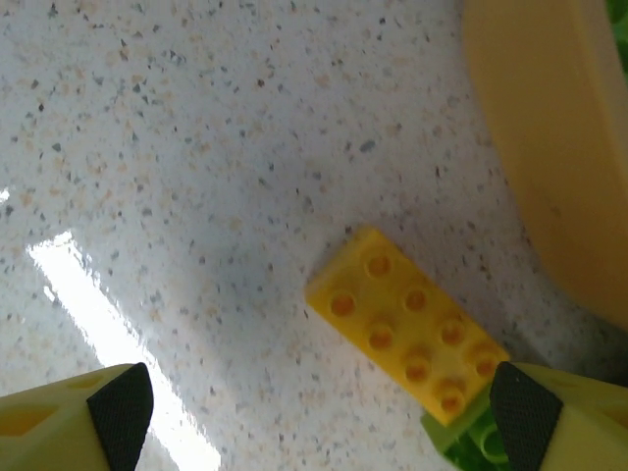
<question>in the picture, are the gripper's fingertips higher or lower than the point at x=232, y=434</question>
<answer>higher</answer>
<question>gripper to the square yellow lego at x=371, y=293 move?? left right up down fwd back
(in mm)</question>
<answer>right by 15, up by 6, forward by 29</answer>
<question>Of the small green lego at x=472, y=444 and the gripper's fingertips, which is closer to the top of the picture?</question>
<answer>the gripper's fingertips</answer>
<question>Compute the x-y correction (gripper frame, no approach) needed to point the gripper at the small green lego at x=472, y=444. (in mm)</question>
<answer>right by 51, down by 44</answer>
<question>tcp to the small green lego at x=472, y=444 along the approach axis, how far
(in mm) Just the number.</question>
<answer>15</answer>
